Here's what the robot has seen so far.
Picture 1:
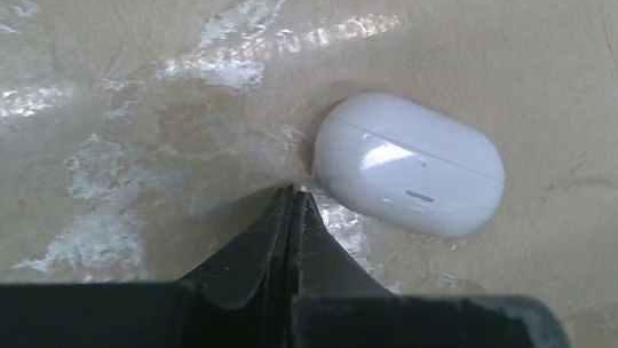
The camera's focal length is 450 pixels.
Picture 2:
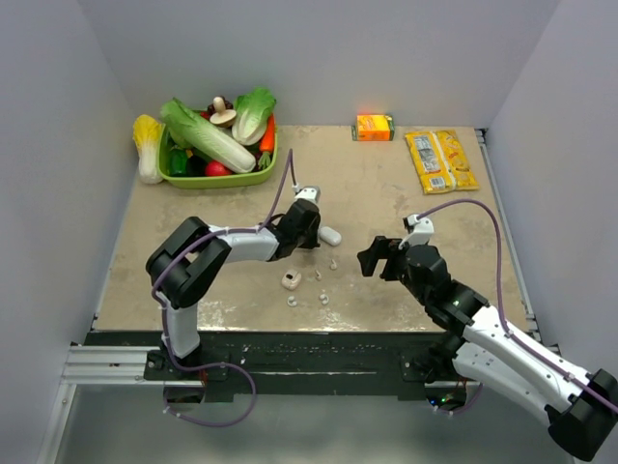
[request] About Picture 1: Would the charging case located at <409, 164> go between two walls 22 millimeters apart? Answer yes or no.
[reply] no
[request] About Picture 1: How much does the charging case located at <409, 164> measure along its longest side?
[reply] Around 65 millimeters, longest side.
